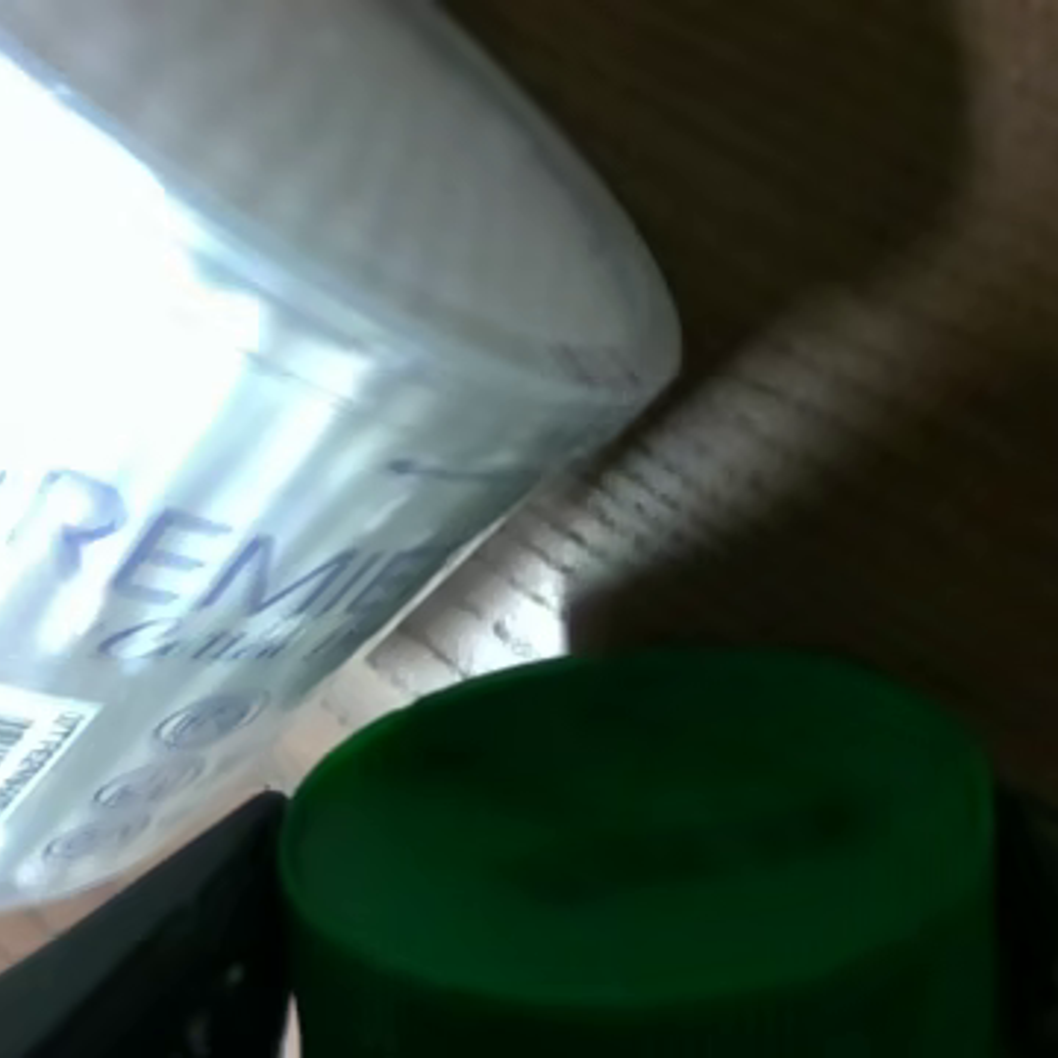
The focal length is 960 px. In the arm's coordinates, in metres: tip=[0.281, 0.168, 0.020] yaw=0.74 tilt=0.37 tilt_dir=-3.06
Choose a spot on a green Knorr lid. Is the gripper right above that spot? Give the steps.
Green Knorr lid: at (639, 853)
Going straight down, the gripper lands at: (701, 738)
Gap right in the image ≈ 0.005 m, ignoring height (the point only appears left of the landing spot because of the viewpoint)
Gap up in the image ≈ 0.009 m, ignoring height (the point only appears below the landing spot because of the viewpoint)
Image right, in the arm's axes = (cos(yaw), sin(yaw)) = (cos(0.74), sin(0.74)) = (0.738, 0.674)
Image up, in the arm's axes = (-sin(yaw), cos(yaw)) = (-0.674, 0.738)
Move = gap right * image right + gap up * image up = 0.005 * (0.738, 0.674) + 0.009 * (-0.674, 0.738) = (-0.002, 0.010) m
New position = tip + move = (0.281, 0.168) + (-0.002, 0.010) = (0.279, 0.178) m
Distance to move = sqrt((-0.002)^2 + 0.010^2) = 0.010 m
Lined up (within 0.02 m)? 0.010 < 0.02, so yes
